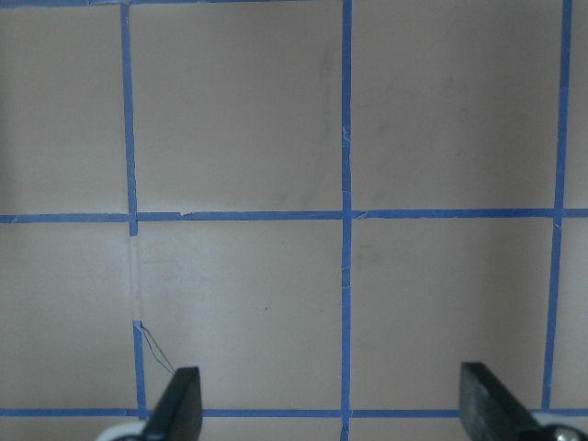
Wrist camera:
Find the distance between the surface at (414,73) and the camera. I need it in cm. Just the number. 46.7
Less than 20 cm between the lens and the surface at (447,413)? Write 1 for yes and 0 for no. 0
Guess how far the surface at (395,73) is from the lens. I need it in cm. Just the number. 46.7
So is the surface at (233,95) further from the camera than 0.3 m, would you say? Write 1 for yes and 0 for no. 1
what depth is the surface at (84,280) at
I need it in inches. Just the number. 19.7
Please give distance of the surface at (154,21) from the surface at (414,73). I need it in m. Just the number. 0.290
